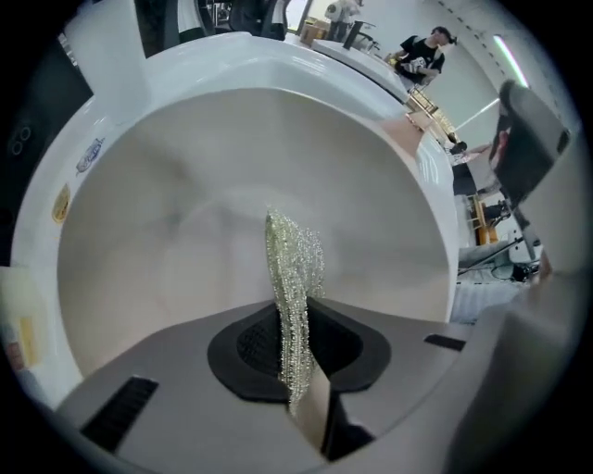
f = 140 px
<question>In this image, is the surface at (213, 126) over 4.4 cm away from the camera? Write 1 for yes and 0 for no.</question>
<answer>1</answer>
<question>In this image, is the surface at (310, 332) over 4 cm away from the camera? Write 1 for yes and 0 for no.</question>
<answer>1</answer>
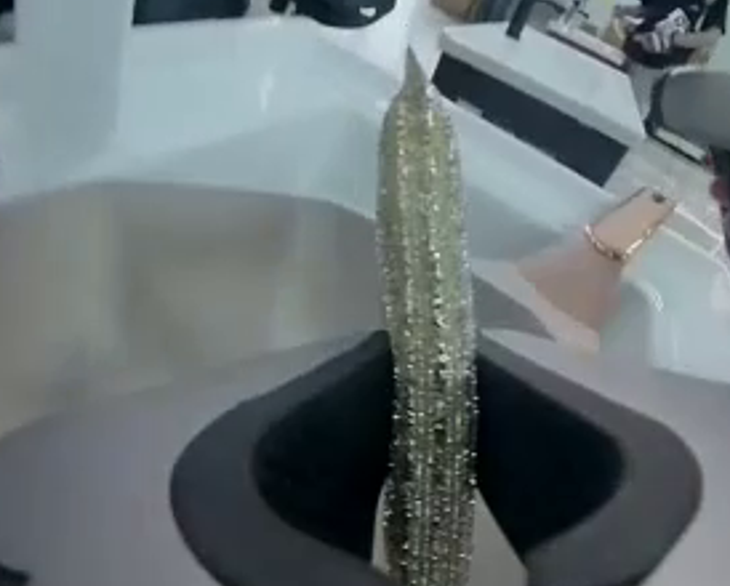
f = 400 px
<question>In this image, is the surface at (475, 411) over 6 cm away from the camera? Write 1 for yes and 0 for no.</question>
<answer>1</answer>
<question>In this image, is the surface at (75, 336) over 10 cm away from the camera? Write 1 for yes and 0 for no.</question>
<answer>1</answer>
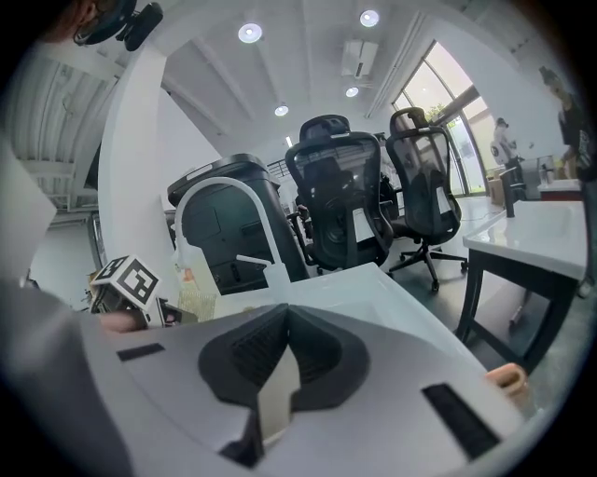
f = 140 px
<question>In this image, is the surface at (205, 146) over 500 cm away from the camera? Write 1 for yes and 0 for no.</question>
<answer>0</answer>
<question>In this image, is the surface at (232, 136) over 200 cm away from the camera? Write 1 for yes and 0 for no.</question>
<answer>1</answer>
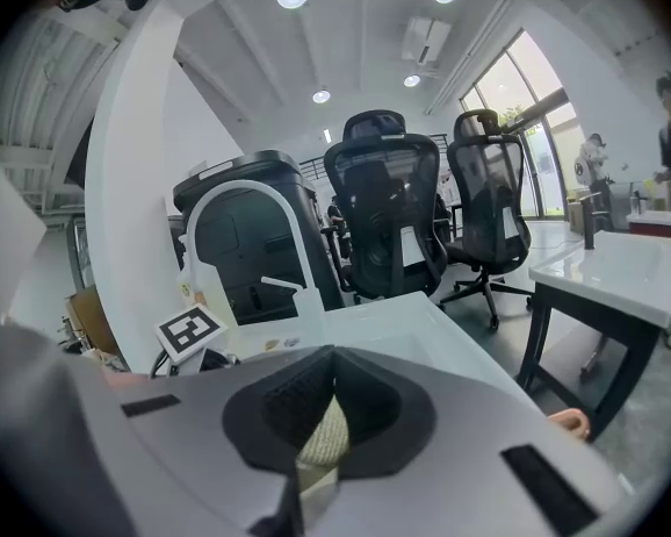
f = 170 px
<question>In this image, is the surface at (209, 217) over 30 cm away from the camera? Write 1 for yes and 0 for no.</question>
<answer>1</answer>
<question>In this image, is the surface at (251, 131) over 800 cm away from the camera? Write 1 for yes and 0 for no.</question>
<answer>0</answer>
